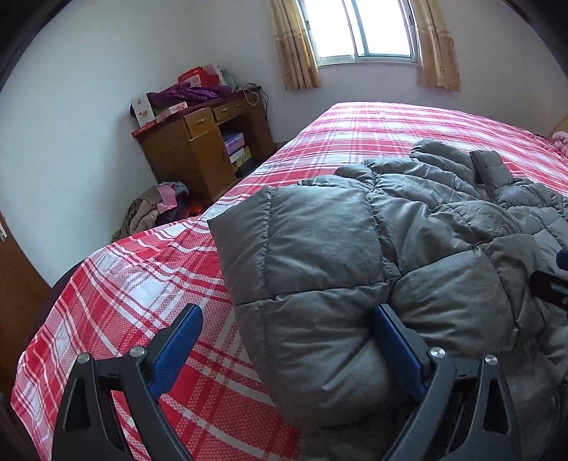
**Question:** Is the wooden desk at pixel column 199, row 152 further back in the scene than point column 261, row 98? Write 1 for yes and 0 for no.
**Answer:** 0

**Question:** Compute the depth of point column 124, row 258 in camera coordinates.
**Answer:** About 0.273 meters

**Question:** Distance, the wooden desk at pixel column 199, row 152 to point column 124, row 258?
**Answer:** About 1.247 meters

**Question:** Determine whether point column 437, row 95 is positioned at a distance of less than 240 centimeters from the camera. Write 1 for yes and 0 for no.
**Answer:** 1

